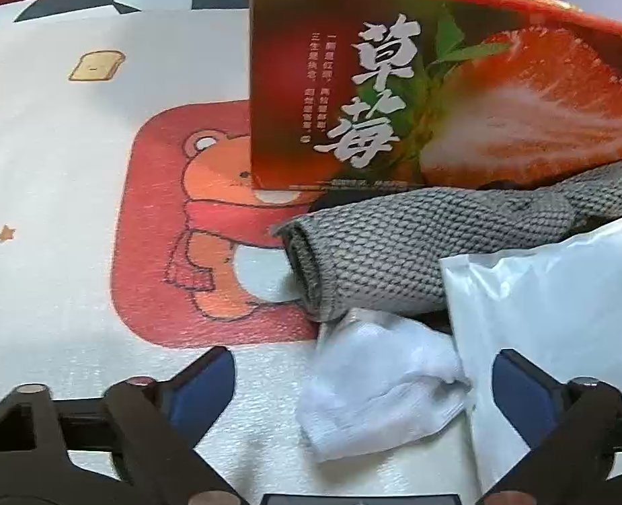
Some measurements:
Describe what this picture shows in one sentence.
A gripper reaches over a cartoon-print surface holding a crumpled white cloth item, a rolled grey textured cloth, a white plastic packet and a red box with a strawberry picture.
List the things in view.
Red box, grey cloth, white cloth item, white packet, cartoon-print cover, gripper
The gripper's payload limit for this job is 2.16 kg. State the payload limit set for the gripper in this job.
The payload limit is 2.16 kg.
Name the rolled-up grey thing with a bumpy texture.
A rolled cloth
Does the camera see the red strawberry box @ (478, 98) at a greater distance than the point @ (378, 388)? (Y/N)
Y
